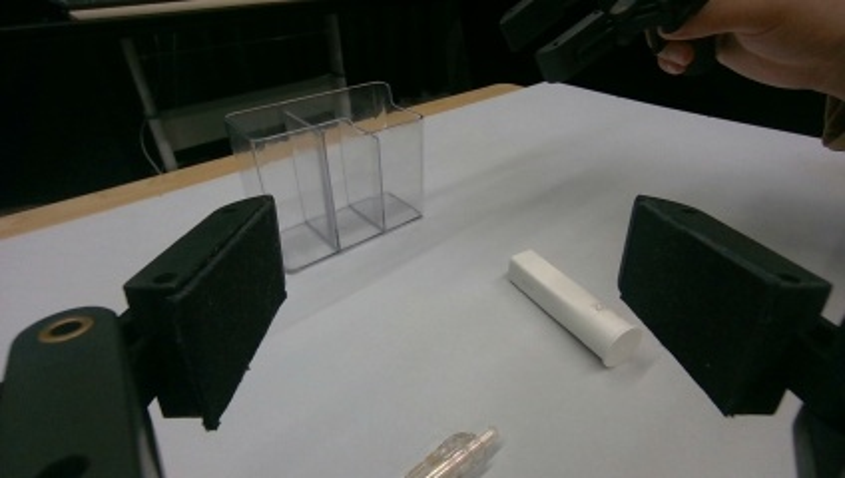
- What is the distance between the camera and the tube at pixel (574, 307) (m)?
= 0.247
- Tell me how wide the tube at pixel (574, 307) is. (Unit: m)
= 0.026
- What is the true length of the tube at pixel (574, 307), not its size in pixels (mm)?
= 91
